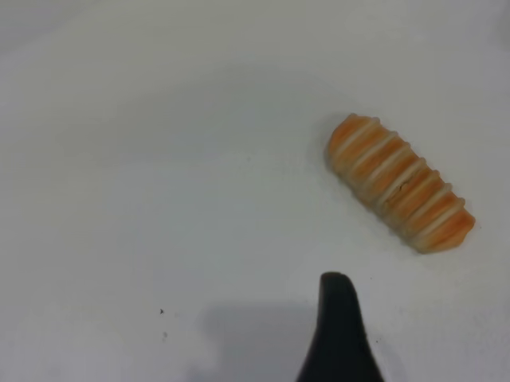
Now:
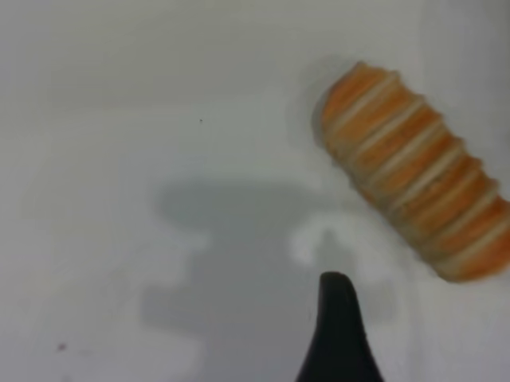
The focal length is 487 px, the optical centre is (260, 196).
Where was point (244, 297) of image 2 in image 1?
[281, 274]
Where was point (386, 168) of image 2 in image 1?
[371, 177]
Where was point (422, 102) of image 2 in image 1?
[395, 135]
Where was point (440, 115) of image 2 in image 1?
[408, 143]
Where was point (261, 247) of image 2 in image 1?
[291, 240]
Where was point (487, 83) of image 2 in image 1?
[444, 124]
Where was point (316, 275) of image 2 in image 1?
[331, 258]
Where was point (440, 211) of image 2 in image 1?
[409, 202]
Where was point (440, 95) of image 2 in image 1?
[411, 133]
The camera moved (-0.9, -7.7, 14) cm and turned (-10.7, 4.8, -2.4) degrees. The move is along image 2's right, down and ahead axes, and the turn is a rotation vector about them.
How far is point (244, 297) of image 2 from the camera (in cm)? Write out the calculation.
Match in image 1: (281, 274)
Lens distortion: small
Without the rotation = (281, 274) rotated by (10.7, -4.8, 2.4) degrees = (239, 182)
Disparity in y = 182 − 297 = -115 px
Pixels from centre = 182 − 196 = -14 px
Depth = (focal length × move down − pixels from centre × move ahead) / disparity = (487 × (-7.7) − (-14) × 14) / (-115) = (-3749.9 − (-196)) / (-115) = -3553.9 / (-115) = 30.9 cm
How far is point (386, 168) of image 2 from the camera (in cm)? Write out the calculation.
Match in image 1: (371, 177)
Lens distortion: small
Without the rotation = (371, 177) rotated by (10.7, -4.8, 2.4) degrees = (333, 89)
Disparity in y = 89 − 168 = -79 px
Pixels from centre = 89 − 196 = -107 px
Depth = (focal length × move down − pixels from centre × move ahead) / disparity = (487 × (-7.7) − (-107) × 14) / (-79) = (-3749.9 − (-1498)) / (-79) = -2251.9 / (-79) = 28.5 cm
